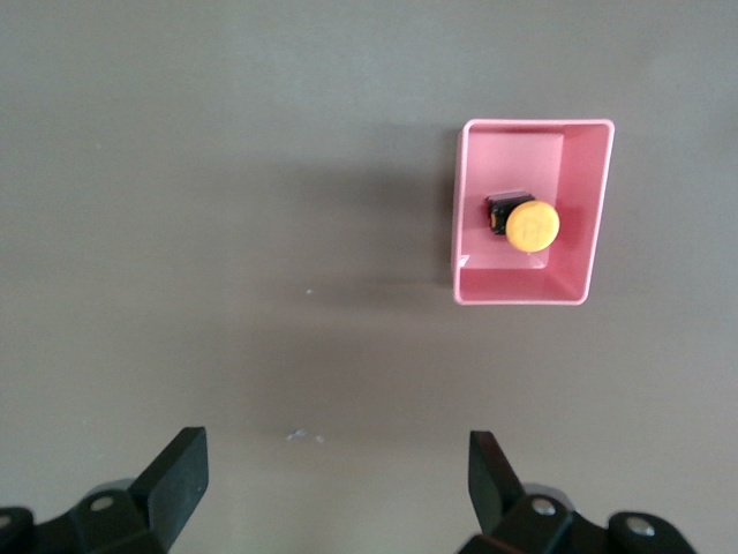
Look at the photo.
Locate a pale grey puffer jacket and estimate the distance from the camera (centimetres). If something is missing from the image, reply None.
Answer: None
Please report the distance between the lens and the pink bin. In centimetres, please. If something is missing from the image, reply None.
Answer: 37.0 cm
